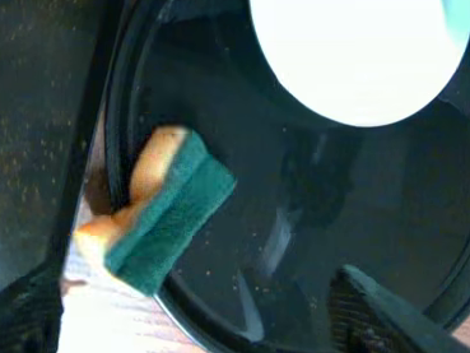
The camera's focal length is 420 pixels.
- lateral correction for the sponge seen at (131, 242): Left.
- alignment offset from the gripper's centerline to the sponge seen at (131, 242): 3.3 centimetres left / 7.4 centimetres down.
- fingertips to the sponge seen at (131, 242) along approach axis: 10.4 centimetres.
